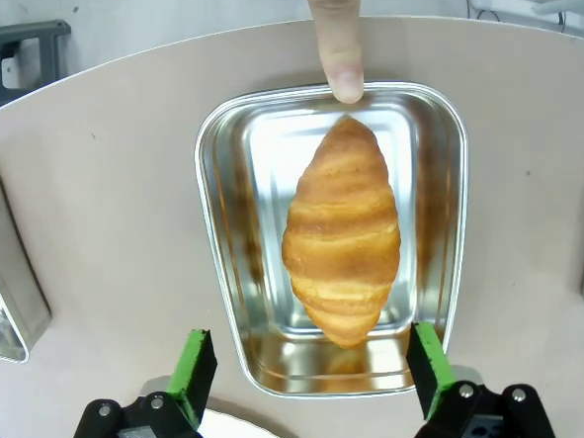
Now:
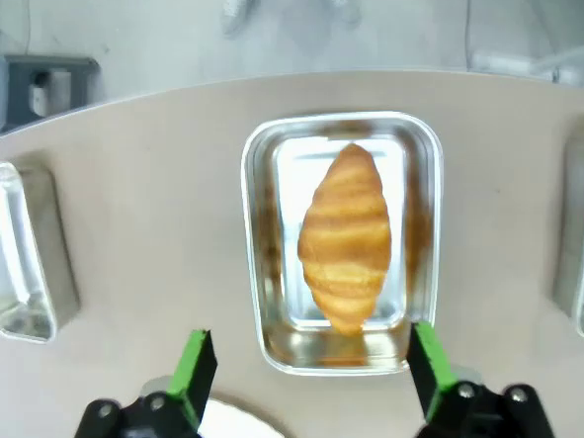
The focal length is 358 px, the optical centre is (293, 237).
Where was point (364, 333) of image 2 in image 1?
[367, 340]
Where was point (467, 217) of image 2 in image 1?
[491, 202]
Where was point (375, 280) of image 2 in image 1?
[379, 294]
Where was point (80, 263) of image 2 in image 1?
[43, 269]
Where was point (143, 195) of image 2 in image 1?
[96, 192]
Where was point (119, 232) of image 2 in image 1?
[76, 235]
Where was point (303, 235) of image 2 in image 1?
[287, 241]
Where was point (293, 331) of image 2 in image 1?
[285, 340]
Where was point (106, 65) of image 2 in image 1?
[76, 25]
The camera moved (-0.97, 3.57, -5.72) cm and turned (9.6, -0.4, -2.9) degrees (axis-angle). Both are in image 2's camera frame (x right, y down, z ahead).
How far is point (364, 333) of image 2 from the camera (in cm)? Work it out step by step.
In image 1: (367, 340)
Lens distortion: small
With the camera's turn undone = (367, 340) rotated by (-9.6, 0.4, 2.9) degrees = (367, 413)
Parallax in y = 413 - 333 = 80 px
Pixels from centre = 413 - 237 = 176 px
Depth = (focal length * move down - pixels from centre * move ahead) / parallax = (358 * 3.57 - 176 * (-5.72)) / 80 = (1278.06 - (-1006.72)) / 80 = 2284.78 / 80 = 28.6 cm
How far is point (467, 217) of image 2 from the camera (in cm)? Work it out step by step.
In image 1: (491, 202)
Lens distortion: too large to triangulate
Depth ≈ 26.6 cm
